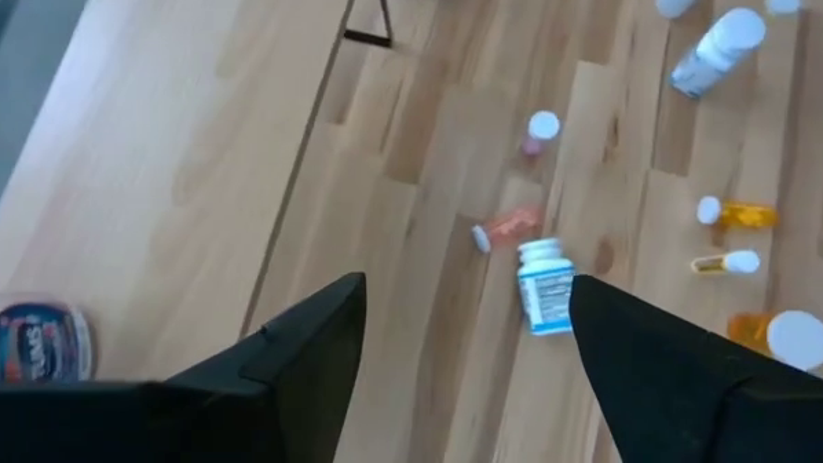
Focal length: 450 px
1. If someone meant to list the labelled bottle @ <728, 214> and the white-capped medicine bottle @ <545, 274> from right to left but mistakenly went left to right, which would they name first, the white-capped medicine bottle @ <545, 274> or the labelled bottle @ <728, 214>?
The white-capped medicine bottle.
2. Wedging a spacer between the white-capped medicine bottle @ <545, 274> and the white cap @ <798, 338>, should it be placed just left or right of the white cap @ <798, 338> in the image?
Left.
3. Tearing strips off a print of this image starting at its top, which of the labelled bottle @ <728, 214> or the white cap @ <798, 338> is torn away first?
The labelled bottle.
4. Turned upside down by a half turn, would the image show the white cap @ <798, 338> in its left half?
Yes.
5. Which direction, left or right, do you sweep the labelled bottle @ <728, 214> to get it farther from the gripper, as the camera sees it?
Right.
